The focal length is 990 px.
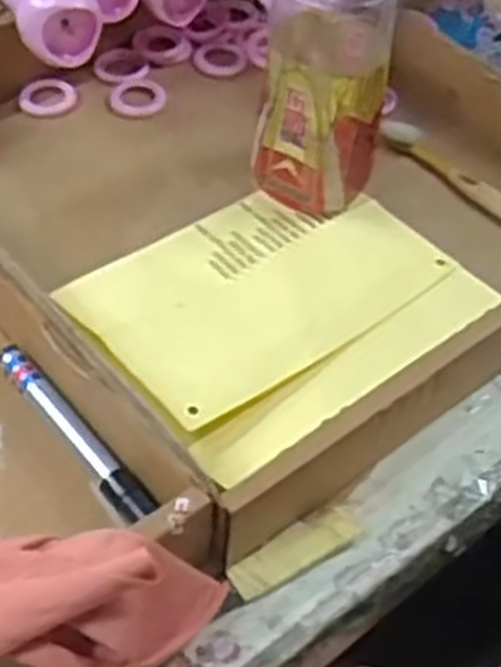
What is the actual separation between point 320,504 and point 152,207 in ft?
0.725

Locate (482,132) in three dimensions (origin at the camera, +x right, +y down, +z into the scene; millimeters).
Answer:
(155, -134, 670)

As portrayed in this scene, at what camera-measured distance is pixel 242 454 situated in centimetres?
48.9

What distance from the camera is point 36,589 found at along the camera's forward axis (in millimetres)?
371

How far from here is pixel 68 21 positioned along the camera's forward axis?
0.593 m

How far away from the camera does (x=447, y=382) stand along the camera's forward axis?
504mm

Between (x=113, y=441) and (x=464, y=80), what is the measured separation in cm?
35.9

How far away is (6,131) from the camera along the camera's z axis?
0.652m

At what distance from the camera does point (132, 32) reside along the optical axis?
70.3cm

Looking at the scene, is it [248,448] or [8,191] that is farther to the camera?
[8,191]

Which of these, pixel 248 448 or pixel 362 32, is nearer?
pixel 248 448

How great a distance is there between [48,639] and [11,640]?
0.018 meters

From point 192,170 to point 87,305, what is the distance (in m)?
0.140

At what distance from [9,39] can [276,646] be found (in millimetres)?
414

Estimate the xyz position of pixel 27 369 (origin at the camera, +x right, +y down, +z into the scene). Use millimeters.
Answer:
(-114, 19, 507)

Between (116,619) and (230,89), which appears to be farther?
(230,89)

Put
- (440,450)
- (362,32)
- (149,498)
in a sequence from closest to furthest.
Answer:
(149,498)
(440,450)
(362,32)

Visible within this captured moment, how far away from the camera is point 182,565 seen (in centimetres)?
42.2

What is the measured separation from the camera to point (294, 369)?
0.528 meters

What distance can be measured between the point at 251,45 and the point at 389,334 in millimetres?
272

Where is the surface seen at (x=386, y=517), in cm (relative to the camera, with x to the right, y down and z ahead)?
(6.8, 9.2, 48.8)

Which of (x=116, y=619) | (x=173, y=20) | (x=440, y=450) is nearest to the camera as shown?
(x=116, y=619)

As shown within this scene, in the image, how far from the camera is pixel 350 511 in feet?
1.604
